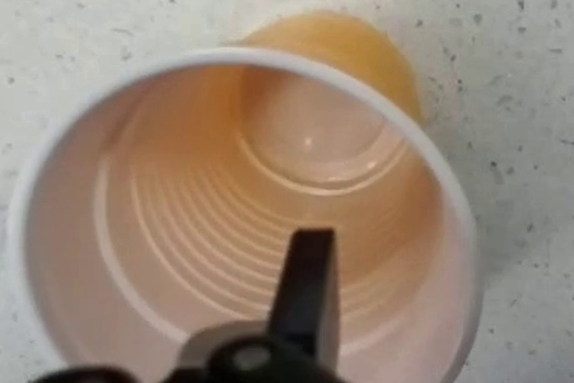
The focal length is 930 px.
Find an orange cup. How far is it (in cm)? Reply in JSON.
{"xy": [255, 143], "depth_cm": 29.6}
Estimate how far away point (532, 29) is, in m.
0.281
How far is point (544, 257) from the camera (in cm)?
30.7
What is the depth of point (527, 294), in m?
0.313
